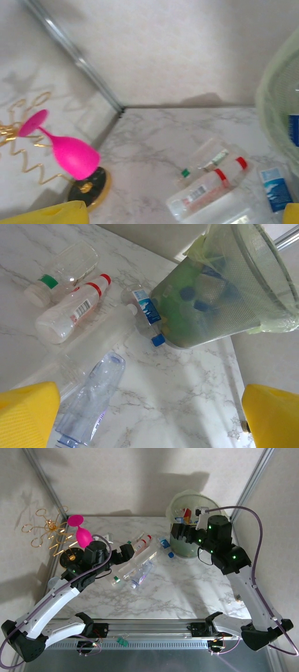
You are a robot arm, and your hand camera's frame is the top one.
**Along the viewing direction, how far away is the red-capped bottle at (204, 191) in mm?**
497 millimetres

